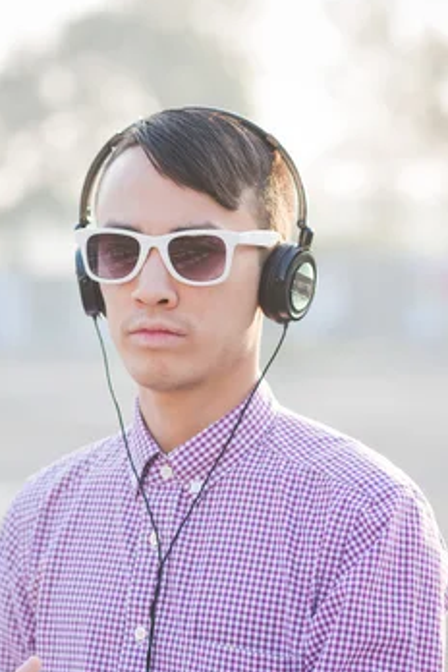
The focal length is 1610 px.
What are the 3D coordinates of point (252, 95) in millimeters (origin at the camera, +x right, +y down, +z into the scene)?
(1083, -9379, 63362)

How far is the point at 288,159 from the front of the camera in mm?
2374

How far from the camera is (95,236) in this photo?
230 cm

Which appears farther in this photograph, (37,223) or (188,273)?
(37,223)

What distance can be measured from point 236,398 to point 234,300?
0.46 ft

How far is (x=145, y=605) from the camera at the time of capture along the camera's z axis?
217 cm

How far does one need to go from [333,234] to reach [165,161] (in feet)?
213

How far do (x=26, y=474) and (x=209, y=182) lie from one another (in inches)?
604

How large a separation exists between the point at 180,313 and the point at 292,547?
0.37m

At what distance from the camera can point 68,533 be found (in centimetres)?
231

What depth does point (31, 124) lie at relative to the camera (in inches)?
2461

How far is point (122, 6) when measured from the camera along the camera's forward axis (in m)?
64.8

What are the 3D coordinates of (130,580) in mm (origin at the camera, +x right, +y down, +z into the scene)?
(-129, 338, 2206)

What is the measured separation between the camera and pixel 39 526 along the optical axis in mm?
2356

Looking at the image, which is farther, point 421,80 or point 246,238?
point 421,80

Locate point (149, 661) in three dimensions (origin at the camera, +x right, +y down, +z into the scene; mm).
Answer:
(-100, 438, 2143)

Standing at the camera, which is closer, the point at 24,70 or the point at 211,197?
the point at 211,197

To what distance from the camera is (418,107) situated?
60486 mm

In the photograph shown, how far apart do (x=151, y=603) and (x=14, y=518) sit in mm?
320

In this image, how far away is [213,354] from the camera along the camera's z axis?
2.24m

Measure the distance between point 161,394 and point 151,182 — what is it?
30cm
